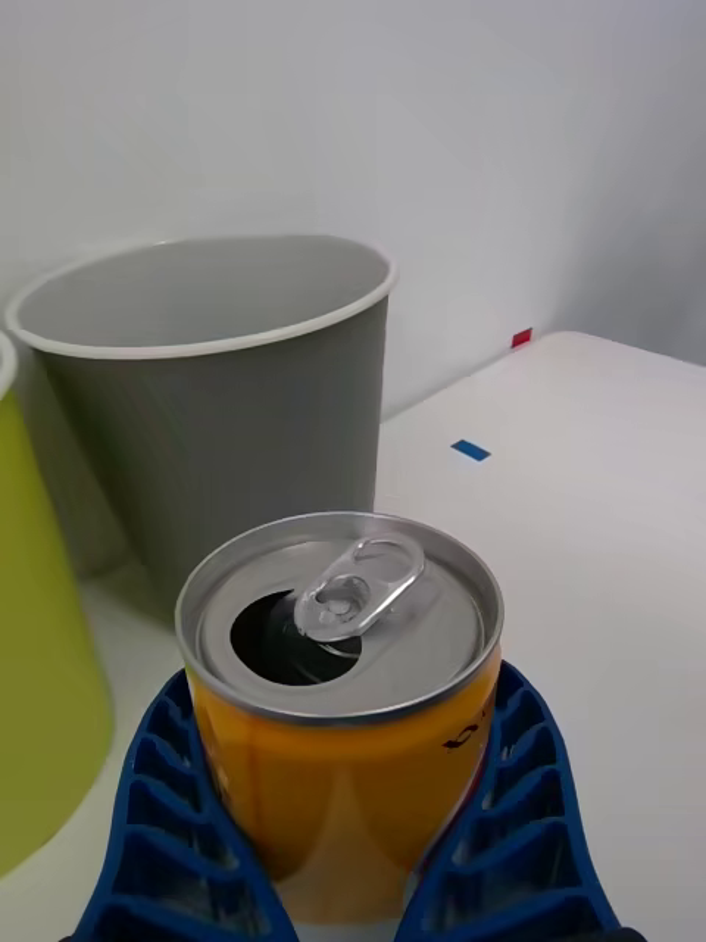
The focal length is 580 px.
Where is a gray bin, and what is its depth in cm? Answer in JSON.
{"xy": [199, 398], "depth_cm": 25.1}
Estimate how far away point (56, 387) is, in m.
0.279
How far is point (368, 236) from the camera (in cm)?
50.4
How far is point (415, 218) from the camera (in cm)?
53.1
